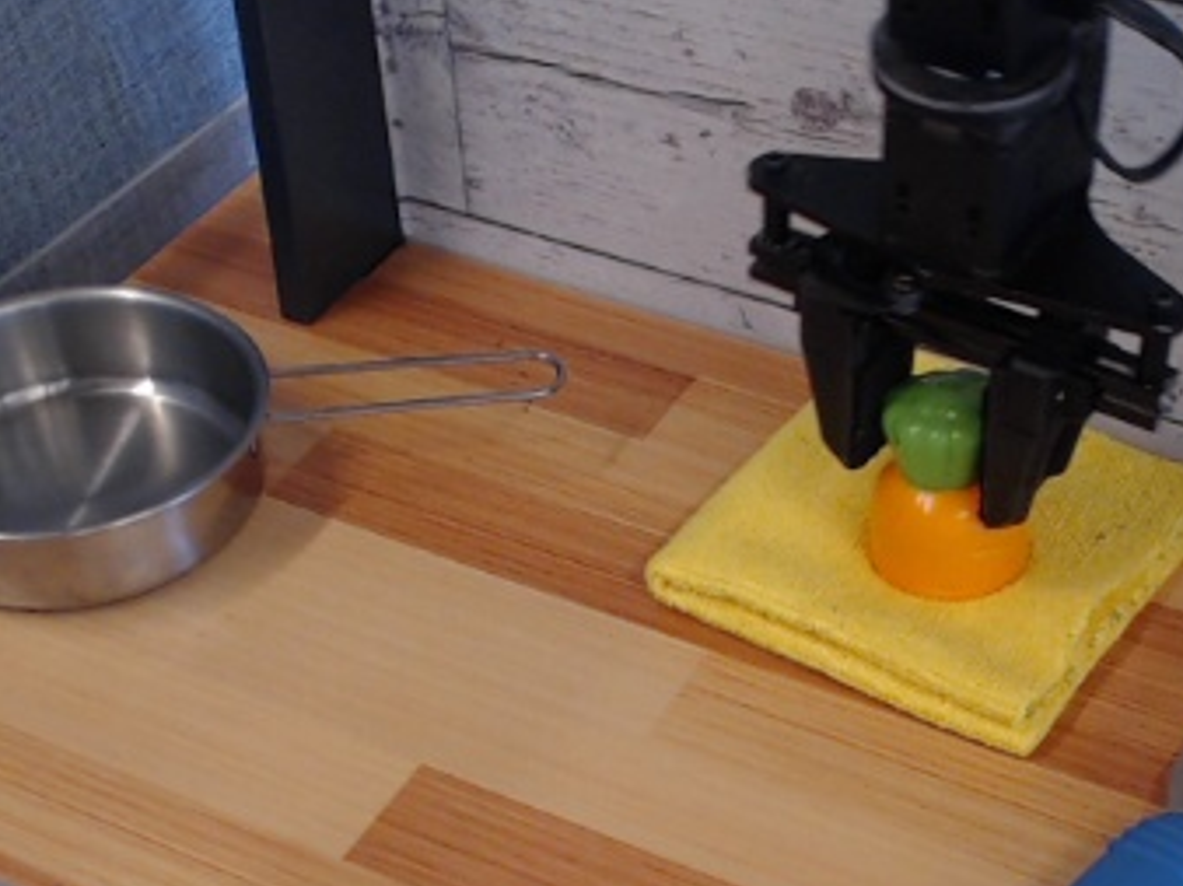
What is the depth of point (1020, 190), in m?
0.426
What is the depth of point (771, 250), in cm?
47.4
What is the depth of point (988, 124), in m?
0.403
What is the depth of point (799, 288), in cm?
46.4
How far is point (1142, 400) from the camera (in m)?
0.444
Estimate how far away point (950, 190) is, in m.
0.425
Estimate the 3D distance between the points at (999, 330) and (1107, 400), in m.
0.028
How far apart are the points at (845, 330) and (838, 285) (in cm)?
1.0
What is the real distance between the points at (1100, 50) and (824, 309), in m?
0.079
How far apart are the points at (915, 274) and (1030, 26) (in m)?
0.063
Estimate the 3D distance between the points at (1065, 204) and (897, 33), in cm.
6.5
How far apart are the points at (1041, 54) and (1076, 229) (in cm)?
5.0
